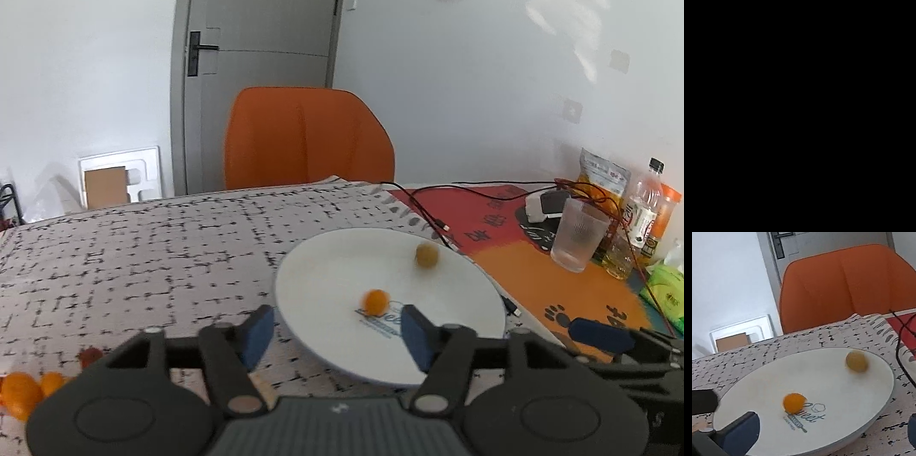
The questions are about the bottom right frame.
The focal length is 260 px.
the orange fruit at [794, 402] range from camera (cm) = 30.1
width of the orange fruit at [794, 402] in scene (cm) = 2.6
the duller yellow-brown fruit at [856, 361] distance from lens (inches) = 12.7
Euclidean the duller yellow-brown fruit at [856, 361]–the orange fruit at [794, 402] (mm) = 90
